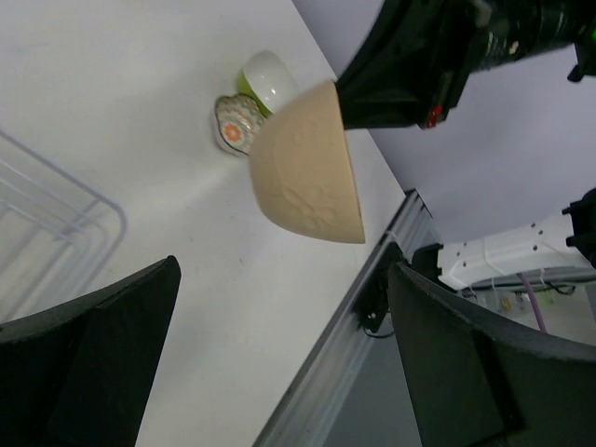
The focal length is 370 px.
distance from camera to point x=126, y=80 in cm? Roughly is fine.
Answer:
45
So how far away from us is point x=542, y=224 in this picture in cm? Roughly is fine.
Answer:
47
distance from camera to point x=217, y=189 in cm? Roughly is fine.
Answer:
51
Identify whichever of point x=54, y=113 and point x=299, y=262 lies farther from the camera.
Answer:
point x=299, y=262
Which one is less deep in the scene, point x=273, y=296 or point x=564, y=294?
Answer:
point x=273, y=296
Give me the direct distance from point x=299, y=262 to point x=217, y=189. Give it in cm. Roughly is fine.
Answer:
17
